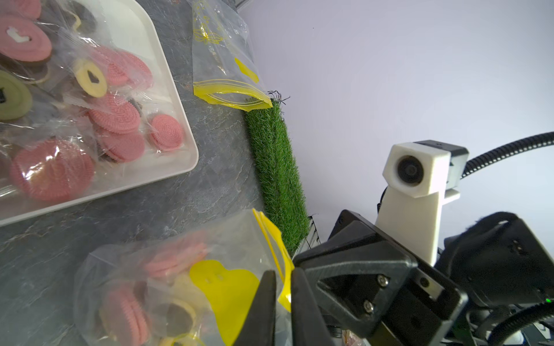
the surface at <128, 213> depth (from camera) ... 21.2 centimeters
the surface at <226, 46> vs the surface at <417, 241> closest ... the surface at <417, 241>
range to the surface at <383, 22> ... 51.4 centimeters
